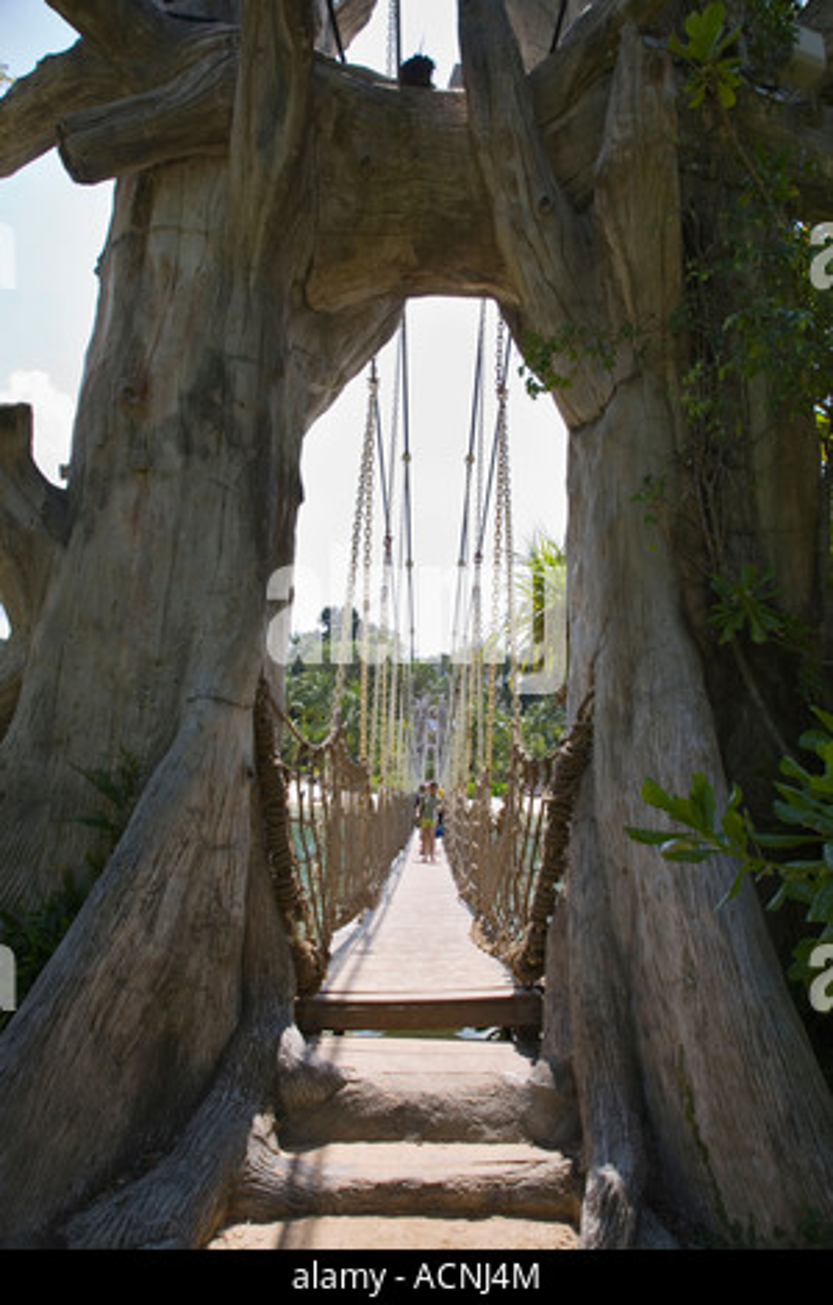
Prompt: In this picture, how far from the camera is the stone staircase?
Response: 3.50 metres, roughly.

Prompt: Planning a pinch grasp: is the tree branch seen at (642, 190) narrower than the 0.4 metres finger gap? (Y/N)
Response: Y.

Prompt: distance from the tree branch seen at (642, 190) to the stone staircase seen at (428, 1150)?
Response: About 3.57 metres apart.

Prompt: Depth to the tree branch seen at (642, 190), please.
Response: The camera is 3.88 metres from the tree branch seen at (642, 190).

